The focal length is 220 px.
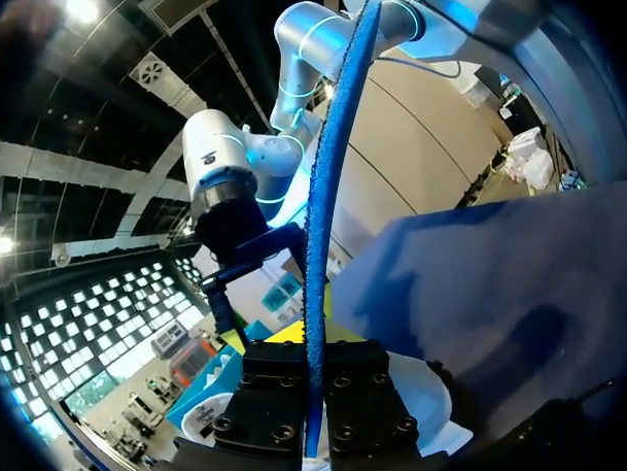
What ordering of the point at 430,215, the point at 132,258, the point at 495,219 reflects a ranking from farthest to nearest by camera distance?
the point at 132,258
the point at 430,215
the point at 495,219

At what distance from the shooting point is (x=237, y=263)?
0.749ft

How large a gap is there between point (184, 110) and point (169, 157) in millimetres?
1534

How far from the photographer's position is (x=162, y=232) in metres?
7.383

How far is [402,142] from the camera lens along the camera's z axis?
202.8cm

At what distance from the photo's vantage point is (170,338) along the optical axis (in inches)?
90.33

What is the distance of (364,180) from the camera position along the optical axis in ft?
6.891

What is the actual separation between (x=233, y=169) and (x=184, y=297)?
29.095 feet

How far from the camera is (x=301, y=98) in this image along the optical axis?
1.525 ft

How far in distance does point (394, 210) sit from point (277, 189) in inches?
77.61

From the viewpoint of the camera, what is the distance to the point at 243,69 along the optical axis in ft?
15.870

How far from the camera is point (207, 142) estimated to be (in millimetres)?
256

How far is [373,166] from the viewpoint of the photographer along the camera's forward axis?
6.828 ft

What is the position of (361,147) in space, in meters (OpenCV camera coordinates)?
(0.492, -0.895, 2.063)

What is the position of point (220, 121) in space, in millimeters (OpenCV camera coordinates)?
(-148, -182, 290)

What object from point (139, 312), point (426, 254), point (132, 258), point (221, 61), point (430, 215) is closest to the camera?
point (426, 254)

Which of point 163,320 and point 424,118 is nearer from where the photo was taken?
point 424,118

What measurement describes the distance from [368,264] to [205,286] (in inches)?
24.26

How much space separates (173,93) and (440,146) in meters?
6.911

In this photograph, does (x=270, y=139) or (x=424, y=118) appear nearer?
(x=270, y=139)

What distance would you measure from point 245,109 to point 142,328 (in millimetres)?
8154

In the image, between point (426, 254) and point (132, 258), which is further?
point (132, 258)

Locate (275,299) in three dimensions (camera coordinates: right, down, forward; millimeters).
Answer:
(-346, 579, 1898)
